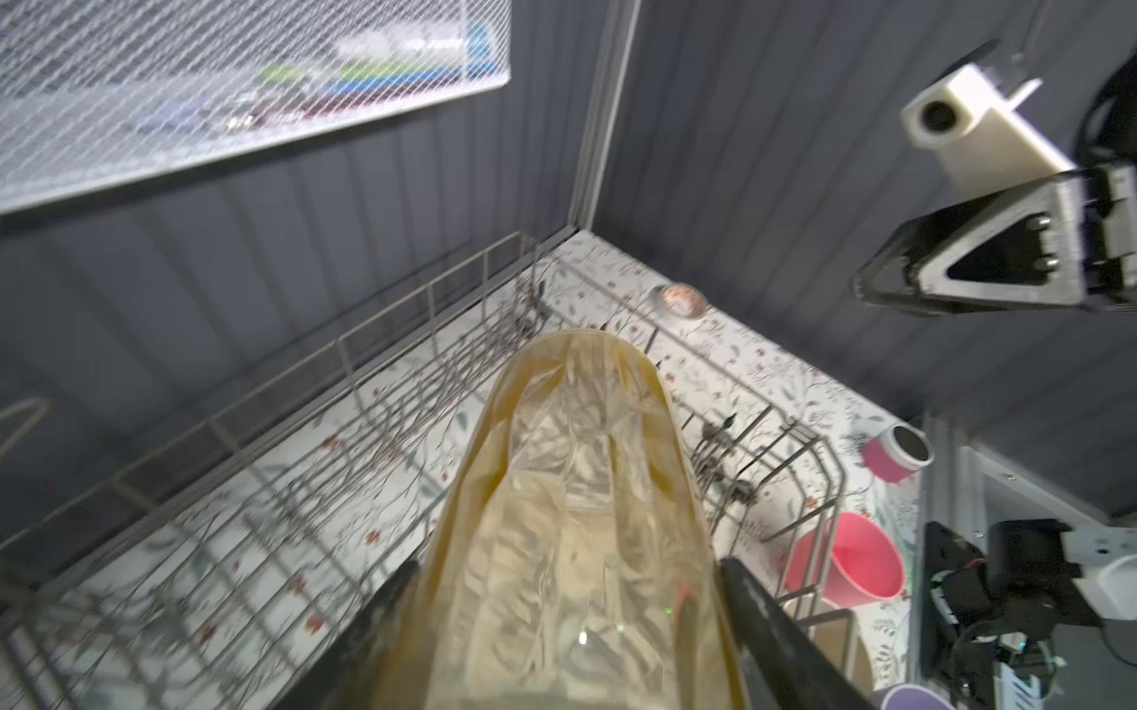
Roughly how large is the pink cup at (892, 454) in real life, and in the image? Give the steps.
Actual size ≈ 8.8 cm
Edges: (869, 468), (924, 436)
Size in pixels = √((924 - 869)² + (468 - 436)²) = 64 px
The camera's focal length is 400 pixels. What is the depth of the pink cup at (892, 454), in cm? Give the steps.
Distance from the camera = focal length · actual size / size in pixels = 400 · 8.8 / 64 = 55.0 cm
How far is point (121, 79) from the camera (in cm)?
18.9
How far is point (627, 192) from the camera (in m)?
0.800
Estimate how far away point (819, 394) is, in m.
0.674
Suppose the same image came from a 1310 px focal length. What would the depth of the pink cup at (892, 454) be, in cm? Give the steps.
Distance from the camera = focal length · actual size / size in pixels = 1310 · 8.8 / 64 = 180.1 cm
